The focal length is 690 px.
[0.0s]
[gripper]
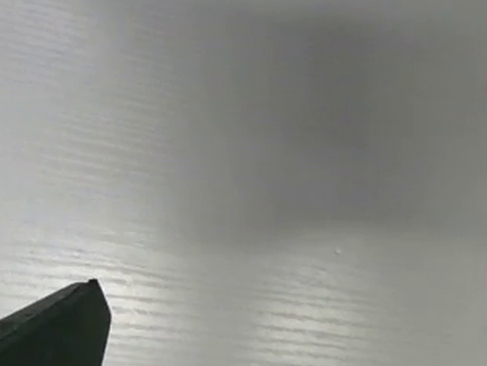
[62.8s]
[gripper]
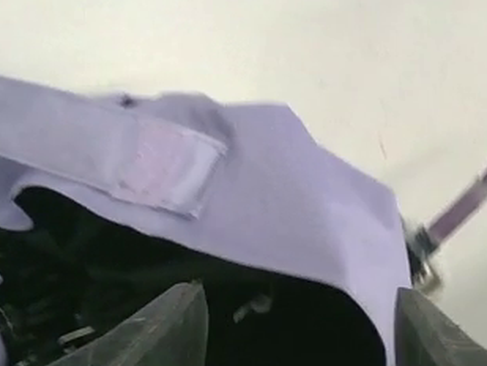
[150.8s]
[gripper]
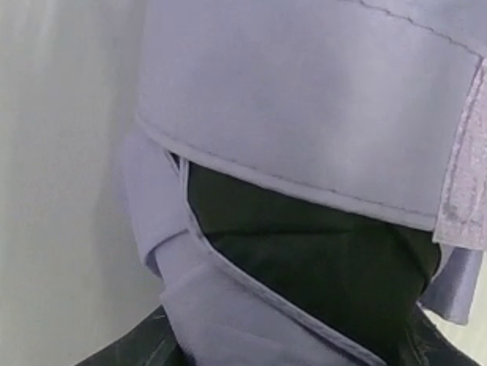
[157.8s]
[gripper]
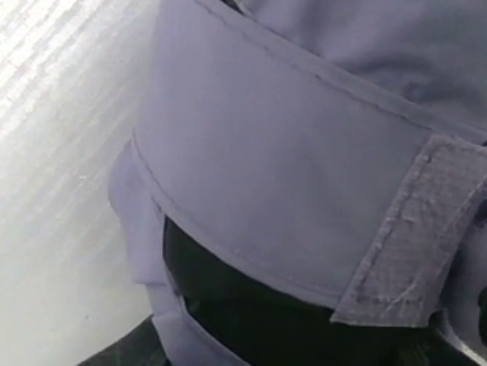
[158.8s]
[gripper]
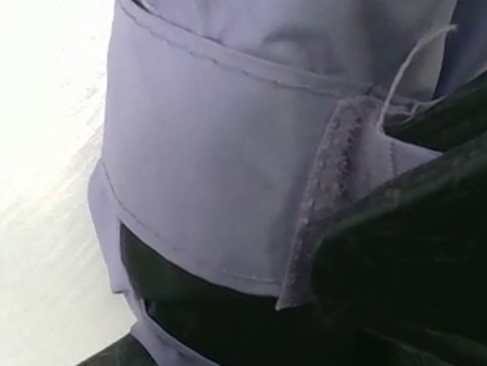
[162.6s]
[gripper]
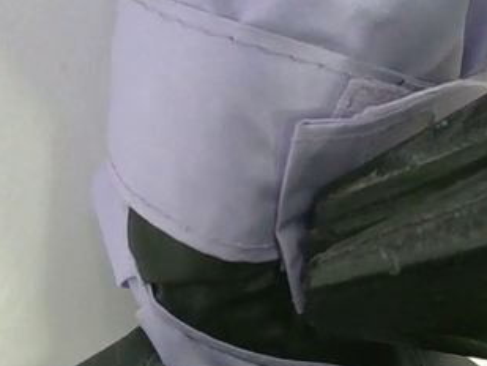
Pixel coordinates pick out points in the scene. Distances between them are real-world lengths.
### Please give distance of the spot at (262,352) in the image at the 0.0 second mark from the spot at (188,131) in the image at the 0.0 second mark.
101mm

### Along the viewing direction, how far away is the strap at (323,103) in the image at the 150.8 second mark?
96mm

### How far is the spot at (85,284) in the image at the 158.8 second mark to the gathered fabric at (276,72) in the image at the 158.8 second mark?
95mm

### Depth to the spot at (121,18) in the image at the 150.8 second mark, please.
145mm

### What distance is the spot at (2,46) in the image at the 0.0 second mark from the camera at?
293mm

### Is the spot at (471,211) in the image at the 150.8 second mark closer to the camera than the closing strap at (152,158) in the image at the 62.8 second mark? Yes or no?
Yes

